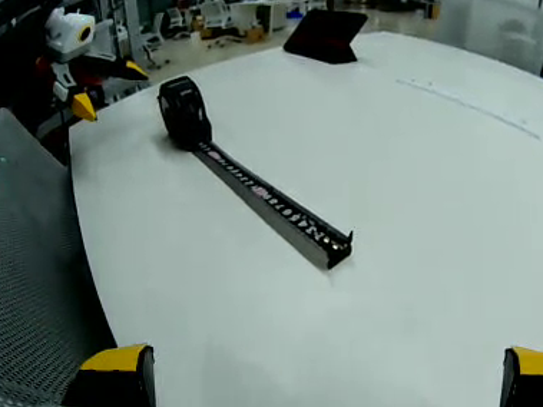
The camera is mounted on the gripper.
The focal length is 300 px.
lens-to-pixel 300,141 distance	34.3 cm
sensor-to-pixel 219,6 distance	369.7 cm
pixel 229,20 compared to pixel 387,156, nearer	pixel 387,156
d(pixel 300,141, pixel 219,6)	442.1 cm
